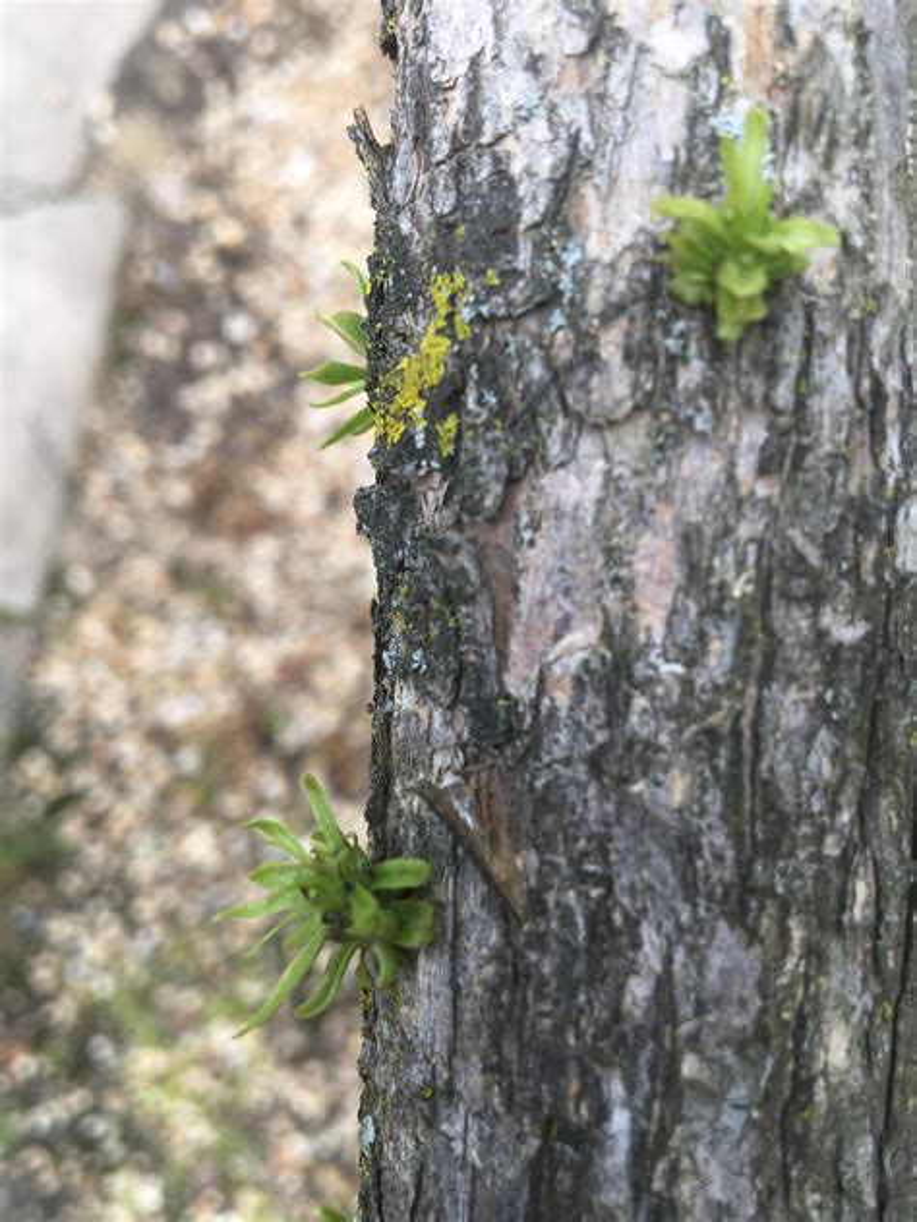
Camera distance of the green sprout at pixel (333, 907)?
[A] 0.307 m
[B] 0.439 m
A
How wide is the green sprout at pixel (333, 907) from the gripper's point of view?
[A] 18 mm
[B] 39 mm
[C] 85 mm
B
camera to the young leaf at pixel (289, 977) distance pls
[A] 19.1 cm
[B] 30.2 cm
B
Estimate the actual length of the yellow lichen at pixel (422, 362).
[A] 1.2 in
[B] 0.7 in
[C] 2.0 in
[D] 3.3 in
A
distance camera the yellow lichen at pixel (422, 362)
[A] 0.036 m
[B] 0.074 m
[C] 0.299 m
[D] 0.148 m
C
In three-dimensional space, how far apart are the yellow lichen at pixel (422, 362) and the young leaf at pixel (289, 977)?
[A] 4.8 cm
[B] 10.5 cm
B
